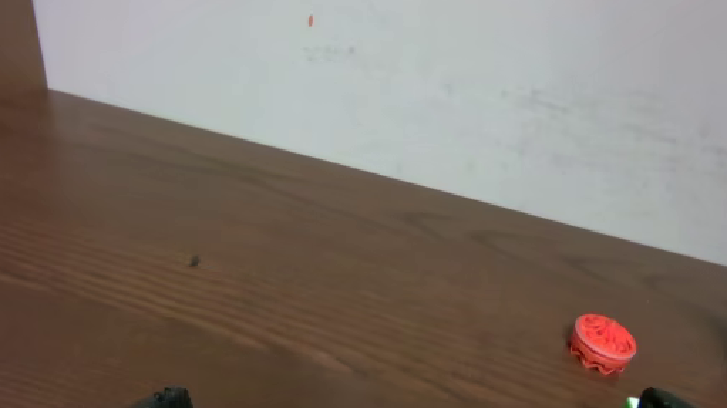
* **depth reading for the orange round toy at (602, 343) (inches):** 14.8
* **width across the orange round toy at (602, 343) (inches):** 2.0
